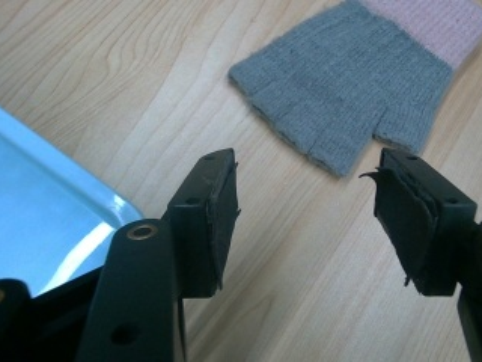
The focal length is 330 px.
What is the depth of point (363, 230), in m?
0.175
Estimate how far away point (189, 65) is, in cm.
19.8
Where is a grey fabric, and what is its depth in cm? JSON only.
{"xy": [342, 83], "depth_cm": 20.2}
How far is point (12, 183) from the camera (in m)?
0.163
